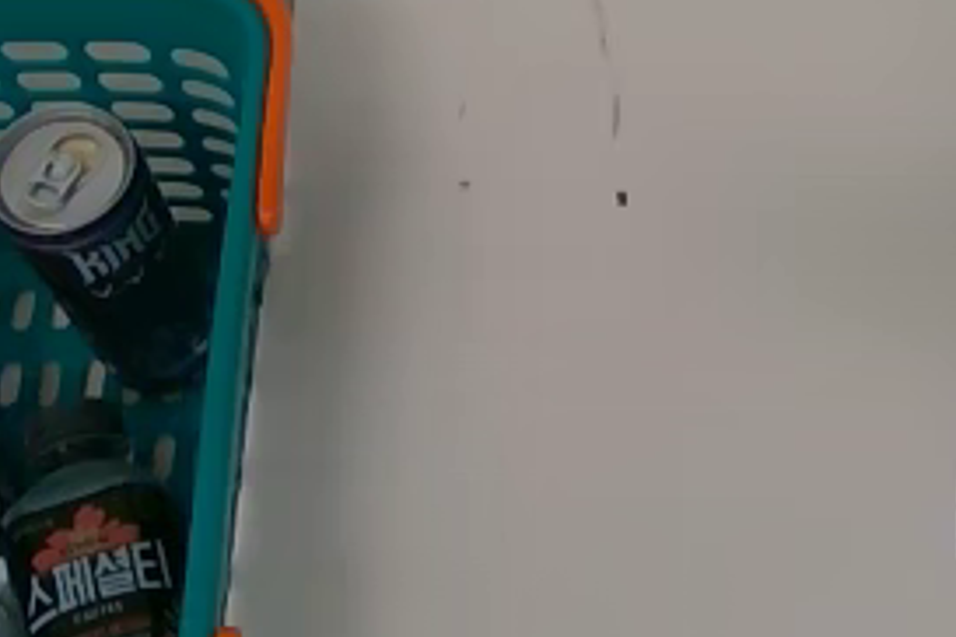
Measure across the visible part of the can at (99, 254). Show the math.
True size ≈ 5.3 cm
Edges: (52, 289), (168, 204)
Size in the image = √((168 − 52)² + (289 − 204)²) = 144 px
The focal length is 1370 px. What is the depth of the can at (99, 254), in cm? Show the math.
Depth = focal length × true size ÷ size in the image = 1370 × 5.3 ÷ 144 = 50.4 cm
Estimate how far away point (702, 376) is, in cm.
47.1
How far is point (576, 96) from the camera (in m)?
0.522
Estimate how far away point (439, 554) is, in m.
0.443
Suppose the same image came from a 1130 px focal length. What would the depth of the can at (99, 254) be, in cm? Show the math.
Depth = focal length × true size ÷ size in the image = 1130 × 5.3 ÷ 144 = 41.6 cm
